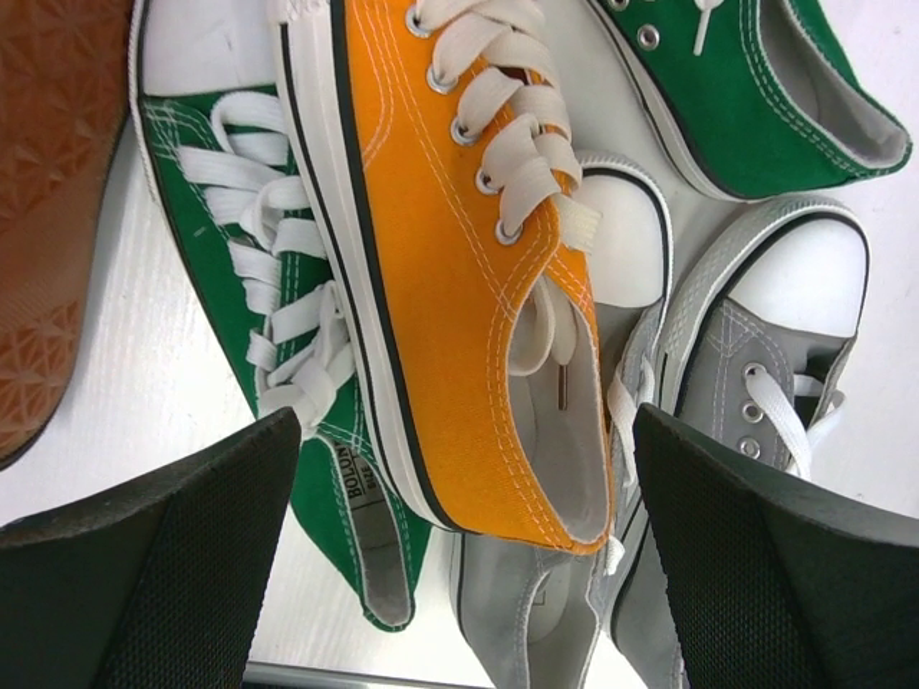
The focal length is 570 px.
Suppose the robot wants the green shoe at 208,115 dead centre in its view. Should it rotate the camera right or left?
Left.
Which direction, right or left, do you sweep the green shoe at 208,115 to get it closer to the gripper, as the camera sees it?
Right.
